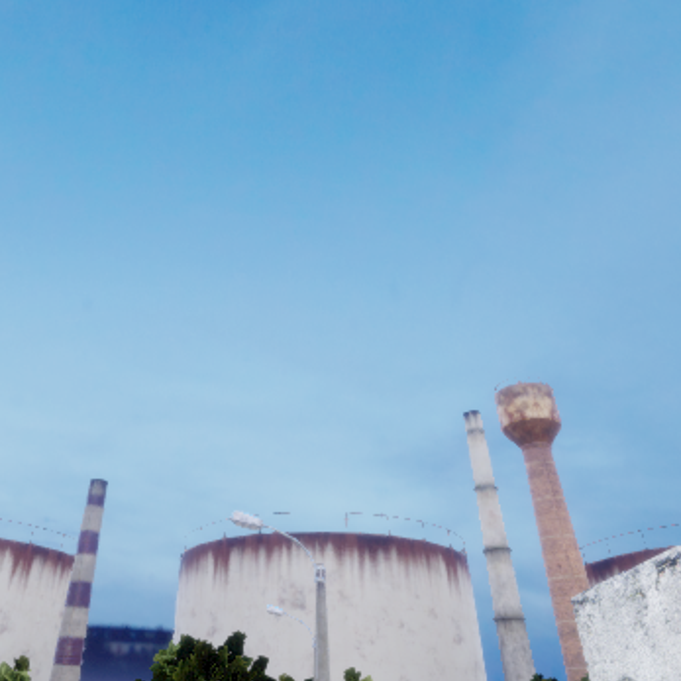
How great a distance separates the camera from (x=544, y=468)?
8576cm

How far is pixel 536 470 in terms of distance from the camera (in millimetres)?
85936

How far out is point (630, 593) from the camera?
505 inches

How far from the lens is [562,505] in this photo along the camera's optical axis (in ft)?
275

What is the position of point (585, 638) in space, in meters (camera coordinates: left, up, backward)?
(-4.86, -5.99, -14.97)

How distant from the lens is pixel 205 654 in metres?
43.0

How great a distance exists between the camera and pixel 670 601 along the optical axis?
37.9 ft

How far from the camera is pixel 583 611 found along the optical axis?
15.0 metres

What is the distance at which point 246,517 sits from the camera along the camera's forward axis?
58.8 feet

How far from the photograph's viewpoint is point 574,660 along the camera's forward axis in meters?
76.4
